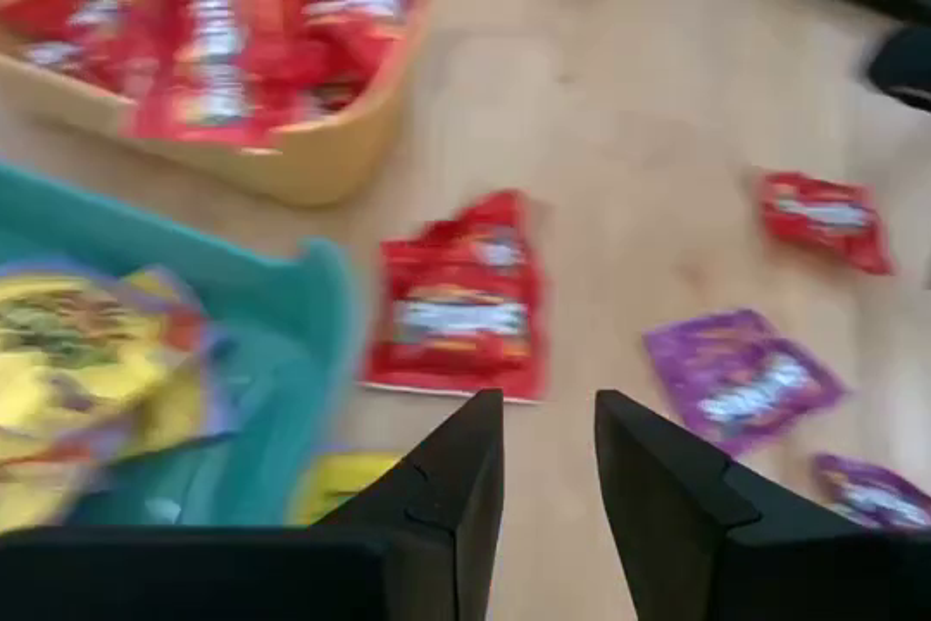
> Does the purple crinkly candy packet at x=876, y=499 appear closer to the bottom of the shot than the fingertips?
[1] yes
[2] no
[1]
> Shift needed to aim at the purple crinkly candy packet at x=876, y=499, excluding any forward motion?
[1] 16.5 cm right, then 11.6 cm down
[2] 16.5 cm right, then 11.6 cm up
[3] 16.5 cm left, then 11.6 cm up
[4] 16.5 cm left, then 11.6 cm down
[1]
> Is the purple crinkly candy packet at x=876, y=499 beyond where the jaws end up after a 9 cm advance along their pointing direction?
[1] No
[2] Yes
[2]
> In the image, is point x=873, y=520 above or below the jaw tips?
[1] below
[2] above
[1]
